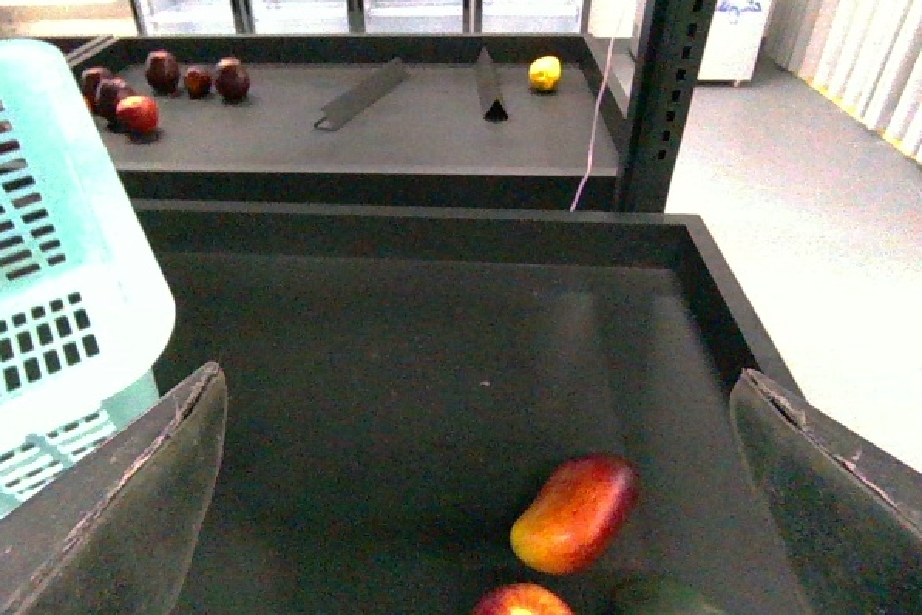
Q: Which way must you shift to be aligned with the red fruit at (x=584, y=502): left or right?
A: right
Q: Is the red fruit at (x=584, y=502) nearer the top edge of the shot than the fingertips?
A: no
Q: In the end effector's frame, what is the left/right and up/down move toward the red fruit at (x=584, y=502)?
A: right 0.110 m, down 0.329 m
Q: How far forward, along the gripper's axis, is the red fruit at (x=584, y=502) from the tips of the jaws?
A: 0.232 m
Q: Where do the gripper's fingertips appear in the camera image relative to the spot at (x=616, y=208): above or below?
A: below
